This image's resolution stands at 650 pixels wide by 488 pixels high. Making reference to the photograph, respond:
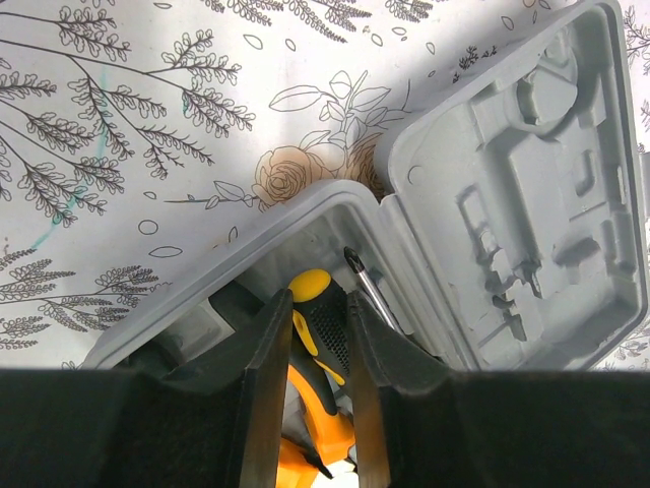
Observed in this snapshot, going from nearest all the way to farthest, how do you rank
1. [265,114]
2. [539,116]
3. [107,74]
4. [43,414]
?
1. [43,414]
2. [107,74]
3. [265,114]
4. [539,116]

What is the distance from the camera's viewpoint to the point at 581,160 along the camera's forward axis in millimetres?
203

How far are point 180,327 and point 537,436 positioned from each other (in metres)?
0.148

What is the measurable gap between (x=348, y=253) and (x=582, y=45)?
0.493 feet

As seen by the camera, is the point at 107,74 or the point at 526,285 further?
the point at 526,285

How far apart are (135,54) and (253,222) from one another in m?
0.068

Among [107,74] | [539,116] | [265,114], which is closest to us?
[107,74]

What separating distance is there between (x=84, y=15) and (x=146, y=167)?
0.152ft

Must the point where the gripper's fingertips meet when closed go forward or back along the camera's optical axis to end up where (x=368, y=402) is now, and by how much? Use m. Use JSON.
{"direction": "back", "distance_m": 0.075}

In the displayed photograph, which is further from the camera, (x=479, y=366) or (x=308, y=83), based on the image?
(x=479, y=366)

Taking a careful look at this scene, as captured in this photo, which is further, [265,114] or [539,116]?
[539,116]

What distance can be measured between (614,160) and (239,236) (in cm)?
19.1

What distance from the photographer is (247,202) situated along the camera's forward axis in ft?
0.498

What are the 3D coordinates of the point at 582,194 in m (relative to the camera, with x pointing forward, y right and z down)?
(0.208, 0.136, -0.029)

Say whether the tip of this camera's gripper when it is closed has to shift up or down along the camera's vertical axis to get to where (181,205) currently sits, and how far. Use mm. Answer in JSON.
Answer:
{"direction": "up", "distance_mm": 34}

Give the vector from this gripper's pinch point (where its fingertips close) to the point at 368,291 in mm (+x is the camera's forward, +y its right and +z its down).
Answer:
(15, 21, -1)

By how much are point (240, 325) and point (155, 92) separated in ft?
0.277

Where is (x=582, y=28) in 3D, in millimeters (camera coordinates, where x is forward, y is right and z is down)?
(181, 119, -102)

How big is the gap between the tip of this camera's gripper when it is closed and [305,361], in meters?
0.029

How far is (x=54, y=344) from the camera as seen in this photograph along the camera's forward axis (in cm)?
14.3

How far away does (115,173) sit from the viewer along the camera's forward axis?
0.433 feet

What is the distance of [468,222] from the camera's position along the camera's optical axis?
188 millimetres

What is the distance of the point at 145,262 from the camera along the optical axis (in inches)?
5.72

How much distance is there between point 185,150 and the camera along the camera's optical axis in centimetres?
13.8

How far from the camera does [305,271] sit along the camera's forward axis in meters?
0.164

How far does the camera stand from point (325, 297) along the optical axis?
5.87 inches

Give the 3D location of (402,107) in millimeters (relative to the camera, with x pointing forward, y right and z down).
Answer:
(163, 31, -59)
